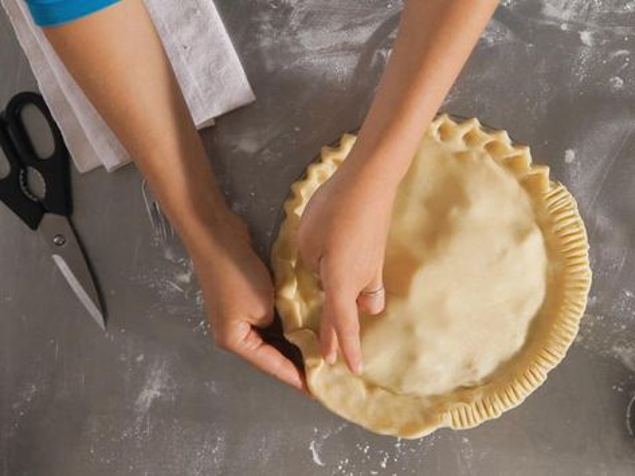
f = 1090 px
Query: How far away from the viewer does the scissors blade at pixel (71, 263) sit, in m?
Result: approx. 0.911 m
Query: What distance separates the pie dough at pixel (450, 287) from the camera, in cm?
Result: approx. 83.0 cm
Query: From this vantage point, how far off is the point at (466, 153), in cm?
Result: approx. 85.6 cm
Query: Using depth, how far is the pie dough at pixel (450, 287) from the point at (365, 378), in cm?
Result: approx. 9.9 cm
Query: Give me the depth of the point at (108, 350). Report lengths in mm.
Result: approx. 922 mm
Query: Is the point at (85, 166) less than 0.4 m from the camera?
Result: no
